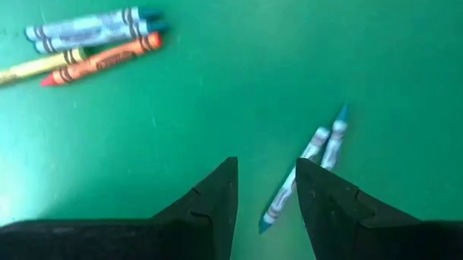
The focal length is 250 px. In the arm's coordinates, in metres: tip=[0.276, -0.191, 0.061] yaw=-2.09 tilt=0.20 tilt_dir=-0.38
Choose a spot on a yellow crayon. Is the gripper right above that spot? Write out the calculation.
Yellow crayon: pixel (73, 55)
Going straight down, the gripper lands at: (263, 139)
Gap right in the image ≈ -0.126 m
Gap up in the image ≈ 0.058 m
Image right, in the arm's axes = (cos(yaw), sin(yaw)) = (cos(-2.09), sin(-2.09)) = (-0.496, -0.868)
Image up, in the arm's axes = (-sin(yaw), cos(yaw)) = (0.868, -0.496)
Move = gap right * image right + gap up * image up = -0.126 * (-0.496, -0.868) + 0.058 * (0.868, -0.496) = (0.113, 0.081) m
New position = tip + move = (0.276, -0.191) + (0.113, 0.081) = (0.389, -0.110) m
Length of the move = sqrt(0.113^2 + 0.081^2) = 0.139 m
Lined up (within 0.02 m)? 0.139 >= 0.02, so no
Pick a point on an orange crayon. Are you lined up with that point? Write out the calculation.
Orange crayon: pixel (147, 43)
Going straight down, the gripper lands at: (263, 139)
Gap right in the image ≈ -0.074 m
Gap up in the image ≈ 0.065 m
Image right, in the arm's axes = (cos(yaw), sin(yaw)) = (cos(-2.09), sin(-2.09)) = (-0.496, -0.868)
Image up, in the arm's axes = (-sin(yaw), cos(yaw)) = (0.868, -0.496)
Move = gap right * image right + gap up * image up = -0.074 * (-0.496, -0.868) + 0.065 * (0.868, -0.496) = (0.093, 0.032) m
New position = tip + move = (0.276, -0.191) + (0.093, 0.032) = (0.369, -0.159) m
Length of the move = sqrt(0.093^2 + 0.032^2) = 0.098 m
Lined up (within 0.02 m)? 0.098 >= 0.02, so no
